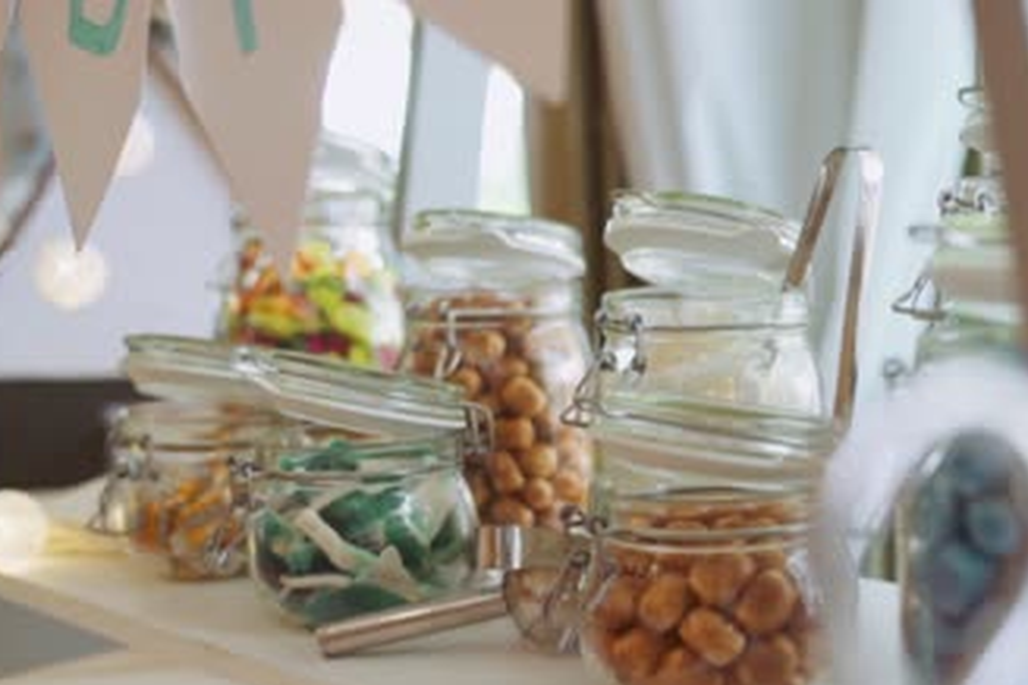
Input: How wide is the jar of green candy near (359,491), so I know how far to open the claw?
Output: Around 4.2 inches
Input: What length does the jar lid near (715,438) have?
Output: Around 3.6 inches
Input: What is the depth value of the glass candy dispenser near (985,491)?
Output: Around 29.9 inches
